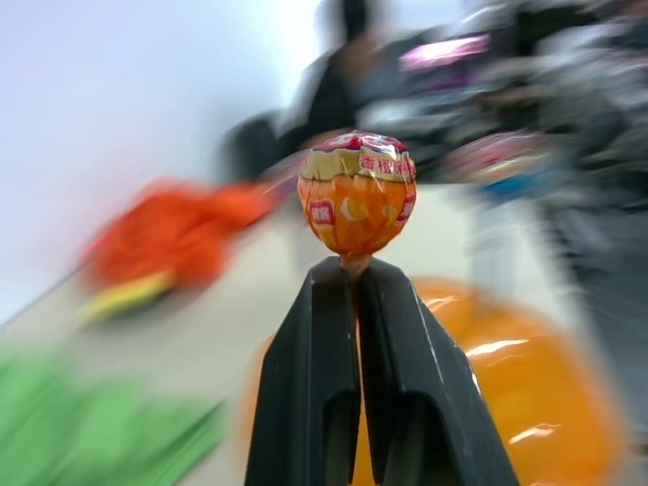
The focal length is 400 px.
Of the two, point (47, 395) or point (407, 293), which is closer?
point (407, 293)

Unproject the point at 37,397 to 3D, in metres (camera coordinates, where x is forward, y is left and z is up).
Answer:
(0.404, 0.292, -0.160)

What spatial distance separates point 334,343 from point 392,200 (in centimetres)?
3.2

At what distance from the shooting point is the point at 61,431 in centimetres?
36.9

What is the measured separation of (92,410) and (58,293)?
327 mm

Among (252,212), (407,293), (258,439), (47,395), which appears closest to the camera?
(258,439)

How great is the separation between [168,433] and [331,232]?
0.36m

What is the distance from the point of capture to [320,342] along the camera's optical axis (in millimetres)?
64

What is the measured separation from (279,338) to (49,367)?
0.50m

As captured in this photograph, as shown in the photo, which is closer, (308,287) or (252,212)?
(308,287)

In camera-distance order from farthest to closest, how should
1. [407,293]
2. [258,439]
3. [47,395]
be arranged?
1. [47,395]
2. [407,293]
3. [258,439]

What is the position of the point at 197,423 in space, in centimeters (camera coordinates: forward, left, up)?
(37.5, 11.8, -17.2)

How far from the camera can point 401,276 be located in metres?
0.08

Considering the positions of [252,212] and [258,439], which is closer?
[258,439]

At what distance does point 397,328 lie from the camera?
68 mm

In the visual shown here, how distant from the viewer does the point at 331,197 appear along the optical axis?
0.08 m

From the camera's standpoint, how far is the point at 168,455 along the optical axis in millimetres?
346

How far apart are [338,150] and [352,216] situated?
0.01 m

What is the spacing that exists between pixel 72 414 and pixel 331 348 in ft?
1.42

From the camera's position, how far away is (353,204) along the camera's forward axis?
3.14 inches

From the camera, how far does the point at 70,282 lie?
0.66m

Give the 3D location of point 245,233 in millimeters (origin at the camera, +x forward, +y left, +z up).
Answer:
(746, 143, 18)

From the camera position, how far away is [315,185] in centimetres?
8.3
